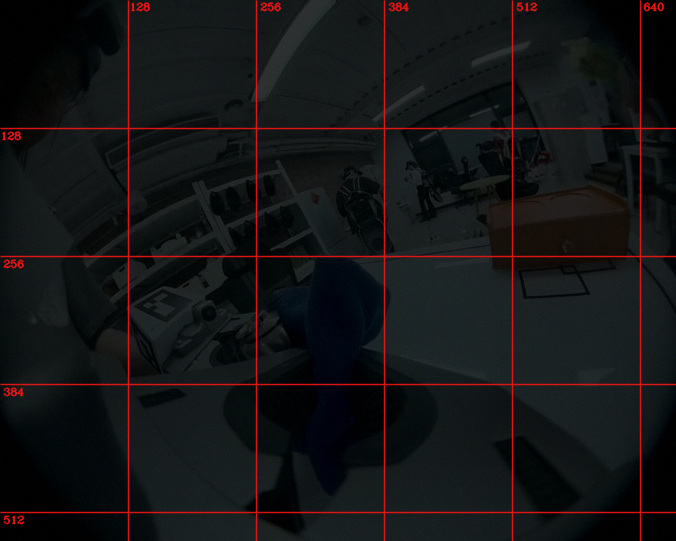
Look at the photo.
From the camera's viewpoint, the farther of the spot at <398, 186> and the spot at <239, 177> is the spot at <398, 186>.
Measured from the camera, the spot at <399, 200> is 3.89 meters away.
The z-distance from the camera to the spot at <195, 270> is 1.56 meters.
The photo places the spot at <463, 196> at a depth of 3.18 meters.
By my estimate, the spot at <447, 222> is 2.92 meters from the camera.
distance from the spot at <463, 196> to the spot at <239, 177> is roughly 4.87 meters
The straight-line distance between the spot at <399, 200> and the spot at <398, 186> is 0.80 meters.
